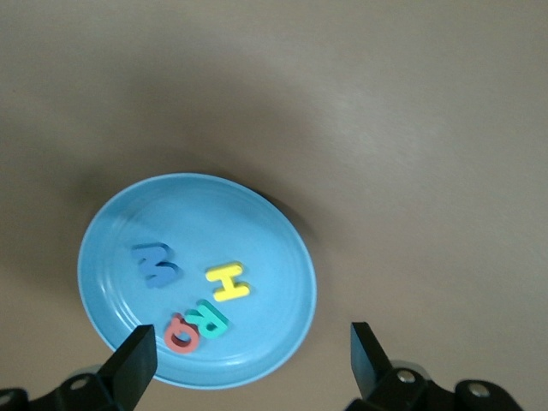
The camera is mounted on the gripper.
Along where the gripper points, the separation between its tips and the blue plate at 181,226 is 5 inches.
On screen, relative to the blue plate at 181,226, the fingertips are lower.
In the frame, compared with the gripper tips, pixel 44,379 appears lower.
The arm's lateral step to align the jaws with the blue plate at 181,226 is 3 inches to the left.
